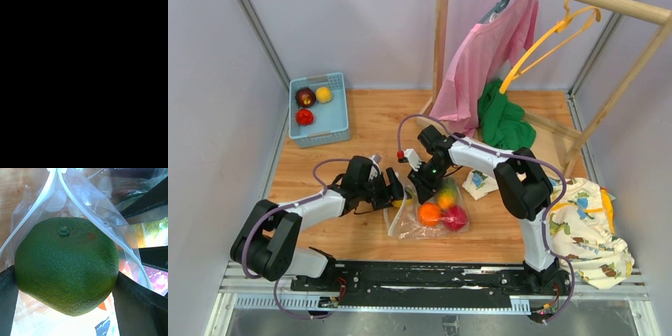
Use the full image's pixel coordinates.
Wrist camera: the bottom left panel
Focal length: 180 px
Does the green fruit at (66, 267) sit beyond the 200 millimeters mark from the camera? no
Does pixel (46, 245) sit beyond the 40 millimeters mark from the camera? yes
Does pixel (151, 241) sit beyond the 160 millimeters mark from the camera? yes
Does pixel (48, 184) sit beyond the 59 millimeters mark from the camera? yes
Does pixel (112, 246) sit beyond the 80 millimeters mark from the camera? yes
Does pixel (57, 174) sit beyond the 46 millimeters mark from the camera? yes
